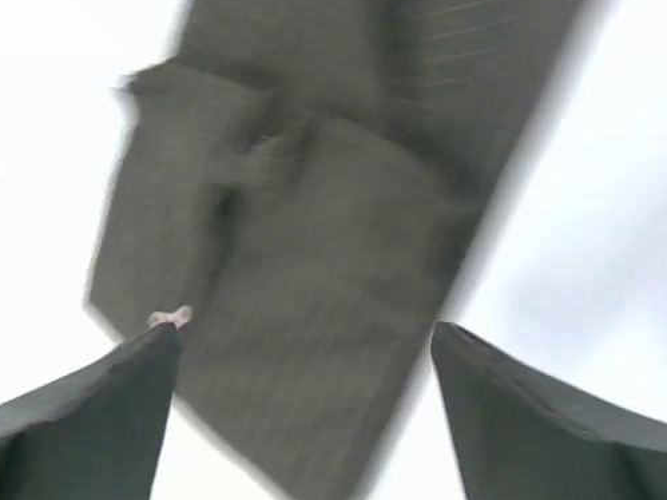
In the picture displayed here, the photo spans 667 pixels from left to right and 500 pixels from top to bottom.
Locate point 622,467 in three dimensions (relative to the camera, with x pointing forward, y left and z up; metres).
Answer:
(0.061, -0.034, -0.026)

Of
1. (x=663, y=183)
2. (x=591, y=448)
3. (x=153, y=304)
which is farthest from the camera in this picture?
(x=153, y=304)

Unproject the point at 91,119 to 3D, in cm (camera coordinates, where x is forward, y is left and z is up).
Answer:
(45.1, 21.2, 11.4)

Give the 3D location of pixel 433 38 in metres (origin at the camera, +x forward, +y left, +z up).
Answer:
(0.280, -0.052, 0.111)

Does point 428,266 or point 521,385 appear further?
point 428,266

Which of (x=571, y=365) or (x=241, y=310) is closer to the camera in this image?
(x=571, y=365)

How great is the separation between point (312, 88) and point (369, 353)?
158 millimetres

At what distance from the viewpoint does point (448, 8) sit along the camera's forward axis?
277 mm

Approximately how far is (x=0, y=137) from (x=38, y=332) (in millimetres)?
216

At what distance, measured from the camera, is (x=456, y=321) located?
0.274 m

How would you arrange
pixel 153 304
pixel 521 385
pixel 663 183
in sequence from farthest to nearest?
pixel 153 304 > pixel 663 183 > pixel 521 385

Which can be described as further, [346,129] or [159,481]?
[159,481]

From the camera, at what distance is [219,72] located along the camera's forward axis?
1.186ft

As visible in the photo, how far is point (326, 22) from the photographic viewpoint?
1.023 feet

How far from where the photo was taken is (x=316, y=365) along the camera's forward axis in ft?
1.005

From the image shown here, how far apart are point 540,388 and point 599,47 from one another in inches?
8.44

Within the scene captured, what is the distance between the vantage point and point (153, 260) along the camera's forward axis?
15.09 inches

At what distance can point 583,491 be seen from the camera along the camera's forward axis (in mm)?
70

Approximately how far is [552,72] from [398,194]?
3.68 inches

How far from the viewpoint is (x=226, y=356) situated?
0.338 metres

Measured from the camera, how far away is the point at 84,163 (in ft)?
1.483

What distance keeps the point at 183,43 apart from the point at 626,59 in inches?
11.58
